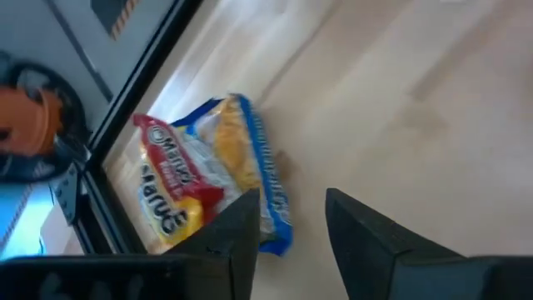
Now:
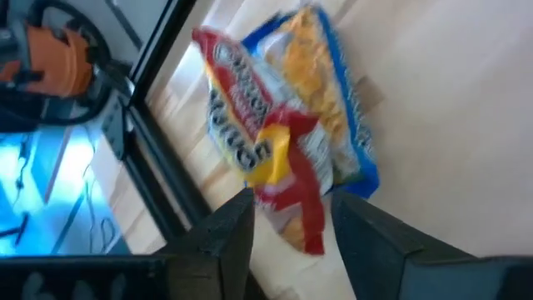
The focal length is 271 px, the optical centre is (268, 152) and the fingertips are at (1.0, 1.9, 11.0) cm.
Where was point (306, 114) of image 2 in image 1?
[221, 186]
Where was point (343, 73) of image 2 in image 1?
[259, 149]
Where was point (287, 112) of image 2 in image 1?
[199, 185]
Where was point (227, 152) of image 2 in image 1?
[154, 219]
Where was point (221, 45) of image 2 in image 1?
[155, 128]
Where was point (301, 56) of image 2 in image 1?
[227, 135]
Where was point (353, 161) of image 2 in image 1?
[269, 223]
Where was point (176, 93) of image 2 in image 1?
[131, 159]
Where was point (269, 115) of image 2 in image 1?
[185, 188]
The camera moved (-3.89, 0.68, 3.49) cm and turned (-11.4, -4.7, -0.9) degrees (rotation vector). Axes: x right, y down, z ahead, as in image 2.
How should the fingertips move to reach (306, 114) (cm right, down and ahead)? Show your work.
Same point in image 1: (221, 186)
Lens distortion: small
Without the rotation = (221, 186) rotated by (11.4, 4.7, 0.9) degrees = (244, 131)
Shift in x = 244 - 306 = -62 px
Pixels from centre = 244 - 268 = -24 px
Depth = (focal length * move right - pixels from centre * move ahead) / shift = (271 * (-3.89) - (-24) * 3.49) / (-62) = (-1054.19 - (-83.76)) / (-62) = -970.43 / (-62) = 15.7 cm
Right of the camera = (x - centre x) * depth / focal length = (306 - 268) * 15.7 / 271 = 2.2 cm
Down from the camera = (y - centre y) * depth / focal length = (114 - 152) * 15.7 / 271 = -2.2 cm
From the fingertips = (right, down, depth) - fingertips = (2.2, -2.2, 15.7) - (1.0, 1.9, 11.0) = (1.2, -4.1, 4.7) cm
Between the fingers? no
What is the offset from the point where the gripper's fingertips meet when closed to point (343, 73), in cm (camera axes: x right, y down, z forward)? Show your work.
Same point in image 1: (259, 149)
Lens distortion: small
Without the rotation = (259, 149) rotated by (11.4, 4.7, 0.9) degrees = (282, 94)
Shift in x = 282 - 343 = -61 px
Pixels from centre = 282 - 268 = 14 px
Depth = (focal length * move right - pixels from centre * move ahead) / shift = (271 * (-3.89) - 14 * 3.49) / (-61) = (-1054.19 - 48.86) / (-61) = -1103.05 / (-61) = 18.1 cm
Right of the camera = (x - centre x) * depth / focal length = (343 - 268) * 18.1 / 271 = 5.0 cm
Down from the camera = (y - centre y) * depth / focal length = (73 - 152) * 18.1 / 271 = -5.3 cm
From the fingertips = (right, down, depth) - fingertips = (5.0, -5.3, 18.1) - (1.0, 1.9, 11.0) = (4.0, -7.2, 7.1) cm
Between the fingers? no
